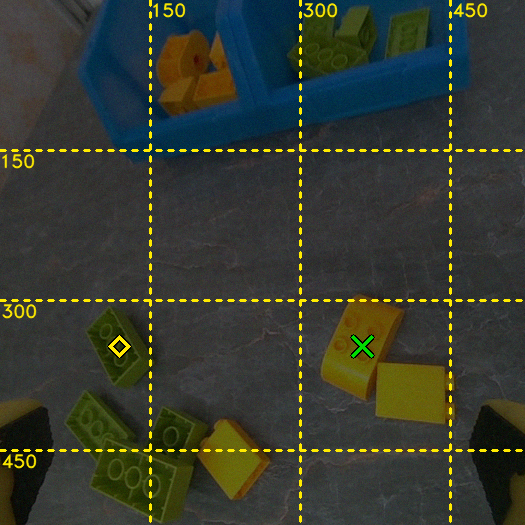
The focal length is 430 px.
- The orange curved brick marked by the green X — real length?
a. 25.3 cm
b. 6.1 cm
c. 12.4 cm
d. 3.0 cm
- b
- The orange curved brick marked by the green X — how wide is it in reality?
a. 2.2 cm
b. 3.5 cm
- b
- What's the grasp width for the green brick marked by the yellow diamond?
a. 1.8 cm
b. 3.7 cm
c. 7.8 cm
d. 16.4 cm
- b
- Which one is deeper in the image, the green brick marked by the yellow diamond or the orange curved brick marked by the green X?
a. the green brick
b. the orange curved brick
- a
